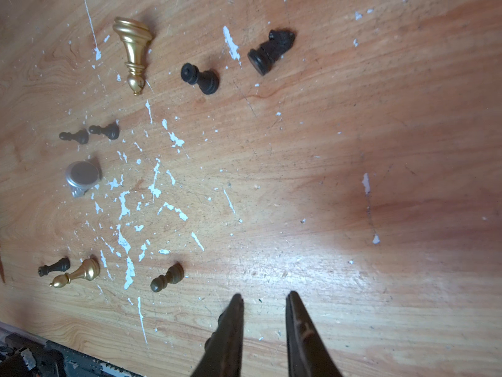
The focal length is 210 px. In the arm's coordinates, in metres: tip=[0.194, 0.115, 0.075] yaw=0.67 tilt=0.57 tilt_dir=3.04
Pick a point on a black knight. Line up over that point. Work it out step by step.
Black knight: pixel (271, 49)
Where the gripper would land: (304, 252)
Error right in the image ≈ -0.024 m
Error up in the image ≈ 0.131 m
Image right, in the arm's axes = (cos(yaw), sin(yaw)) = (cos(0.67), sin(0.67)) = (0.784, 0.621)
Image up, in the arm's axes = (-sin(yaw), cos(yaw)) = (-0.621, 0.784)
Move = error right × image right + error up × image up = -0.024 × (0.784, 0.621) + 0.131 × (-0.621, 0.784) = (-0.100, 0.088) m
Target = tip + move = (0.194, 0.115) + (-0.100, 0.088) = (0.094, 0.203) m
Distance to move = √((-0.100)² + 0.088²) = 0.133 m
Lined up already (within 0.02 m)? 0.133 ≥ 0.02, so no
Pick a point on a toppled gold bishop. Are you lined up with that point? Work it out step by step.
Toppled gold bishop: pixel (133, 49)
Where the gripper would land: (304, 252)
Error right in the image ≈ -0.154 m
Error up in the image ≈ 0.154 m
Image right, in the arm's axes = (cos(yaw), sin(yaw)) = (cos(0.67), sin(0.67)) = (0.784, 0.621)
Image up, in the arm's axes = (-sin(yaw), cos(yaw)) = (-0.621, 0.784)
Move = error right × image right + error up × image up = -0.154 × (0.784, 0.621) + 0.154 × (-0.621, 0.784) = (-0.216, 0.025) m
Target = tip + move = (0.194, 0.115) + (-0.216, 0.025) = (-0.022, 0.140) m
Distance to move = √((-0.216)² + 0.025²) = 0.217 m
Lined up (within 0.02 m)? 0.217 ≥ 0.02, so no
